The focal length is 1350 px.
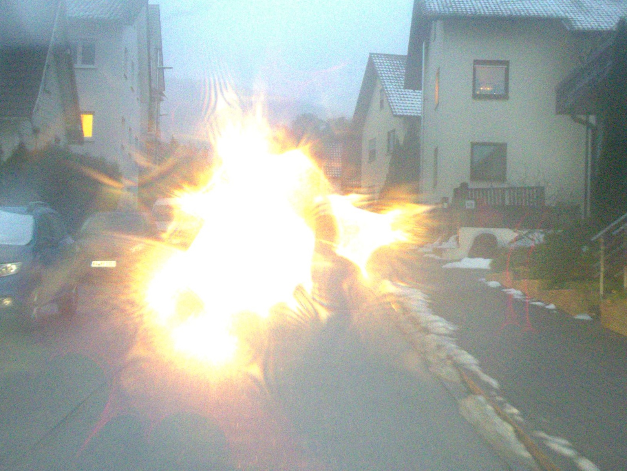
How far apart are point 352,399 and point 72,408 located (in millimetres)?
2297

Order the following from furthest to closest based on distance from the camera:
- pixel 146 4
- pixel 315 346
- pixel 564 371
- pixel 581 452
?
pixel 146 4, pixel 315 346, pixel 564 371, pixel 581 452

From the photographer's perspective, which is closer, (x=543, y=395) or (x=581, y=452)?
(x=581, y=452)

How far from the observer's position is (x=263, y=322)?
18.5 m

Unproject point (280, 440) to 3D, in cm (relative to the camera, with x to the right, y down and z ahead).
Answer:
(-22, 137, 907)

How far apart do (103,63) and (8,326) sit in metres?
39.6

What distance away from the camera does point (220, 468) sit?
8020mm

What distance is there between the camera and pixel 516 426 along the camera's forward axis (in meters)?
9.31

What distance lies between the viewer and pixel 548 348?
14.1 metres

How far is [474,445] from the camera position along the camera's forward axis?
8.92 metres

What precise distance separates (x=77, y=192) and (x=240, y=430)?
31.1m

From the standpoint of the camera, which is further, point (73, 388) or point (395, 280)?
point (395, 280)

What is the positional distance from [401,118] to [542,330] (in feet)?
202

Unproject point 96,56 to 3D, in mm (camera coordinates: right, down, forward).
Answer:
(-8800, -7215, 54525)

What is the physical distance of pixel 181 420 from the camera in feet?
32.6

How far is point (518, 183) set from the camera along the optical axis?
1779 inches

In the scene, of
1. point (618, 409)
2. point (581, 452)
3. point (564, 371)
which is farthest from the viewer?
point (564, 371)

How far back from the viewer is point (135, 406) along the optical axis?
1037 centimetres

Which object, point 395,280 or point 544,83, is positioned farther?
point 544,83

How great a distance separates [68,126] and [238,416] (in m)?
37.3

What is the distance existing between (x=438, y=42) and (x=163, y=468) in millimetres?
46114

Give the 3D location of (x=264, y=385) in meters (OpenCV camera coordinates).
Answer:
(-0.44, 1.32, 11.98)

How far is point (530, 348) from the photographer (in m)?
14.5
